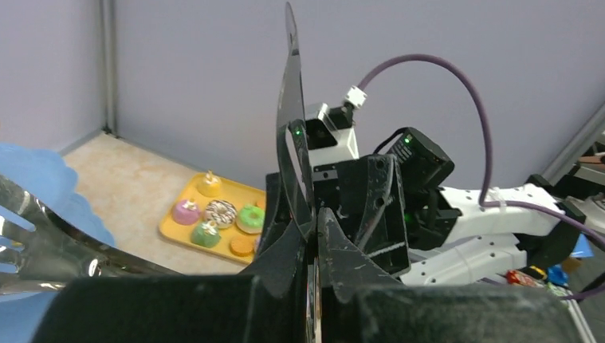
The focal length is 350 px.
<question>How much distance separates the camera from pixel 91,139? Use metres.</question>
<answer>0.869</answer>
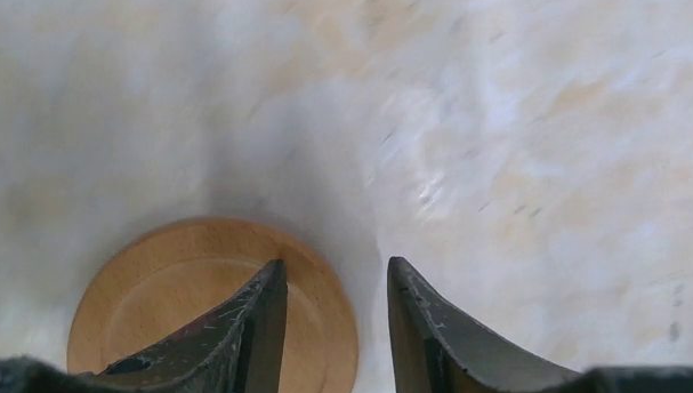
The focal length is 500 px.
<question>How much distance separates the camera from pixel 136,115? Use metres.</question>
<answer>0.146</answer>
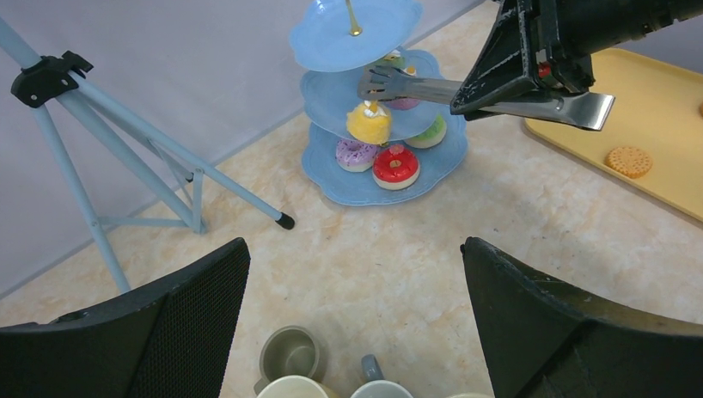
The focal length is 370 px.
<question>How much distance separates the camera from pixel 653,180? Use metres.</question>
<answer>0.456</answer>
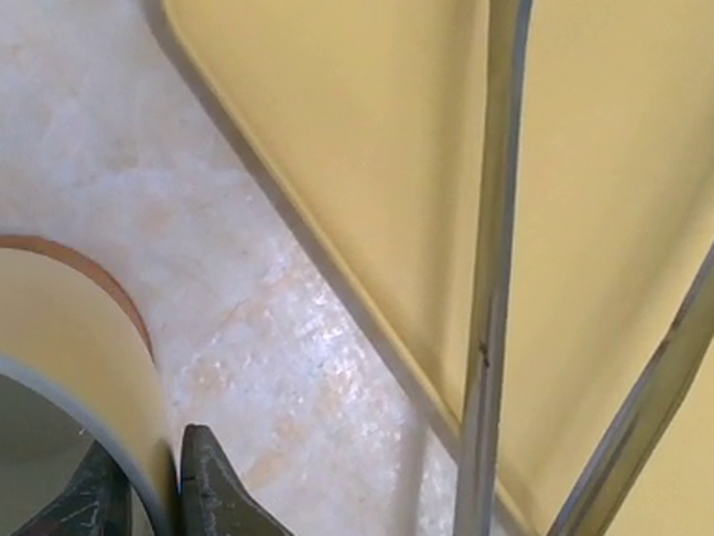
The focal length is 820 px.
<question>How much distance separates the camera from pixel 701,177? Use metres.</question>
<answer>0.306</answer>
